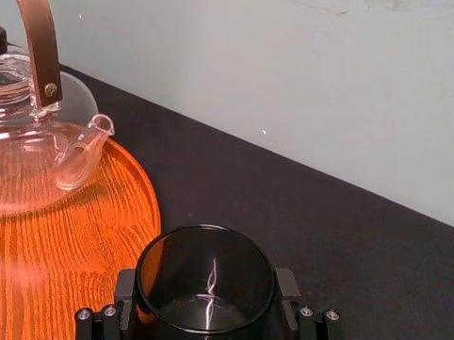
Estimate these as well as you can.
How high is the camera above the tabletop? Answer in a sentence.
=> The lens's height over the tabletop is 7.8 inches.
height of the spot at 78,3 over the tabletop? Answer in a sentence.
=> Measured up from the tabletop, the spot at 78,3 is at 3.7 inches.
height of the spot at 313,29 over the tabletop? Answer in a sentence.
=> Relative to the tabletop, the height of the spot at 313,29 is 4.9 inches.
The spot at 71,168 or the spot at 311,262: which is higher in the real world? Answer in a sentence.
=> The one that's higher is the spot at 71,168.
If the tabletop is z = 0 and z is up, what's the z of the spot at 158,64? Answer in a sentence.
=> Relative to the tabletop, the height of the spot at 158,64 is 1.9 inches.
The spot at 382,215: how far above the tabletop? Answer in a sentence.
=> Measured up from the tabletop, the spot at 382,215 is at 0.0 inches.
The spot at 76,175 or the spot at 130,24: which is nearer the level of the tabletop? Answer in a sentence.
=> Of the spot at 76,175 and the spot at 130,24, the spot at 76,175 is lower.
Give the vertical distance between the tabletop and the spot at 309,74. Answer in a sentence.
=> The spot at 309,74 is 3.4 inches above the tabletop.
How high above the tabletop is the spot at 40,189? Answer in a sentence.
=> Relative to the tabletop, the height of the spot at 40,189 is 1.3 inches.
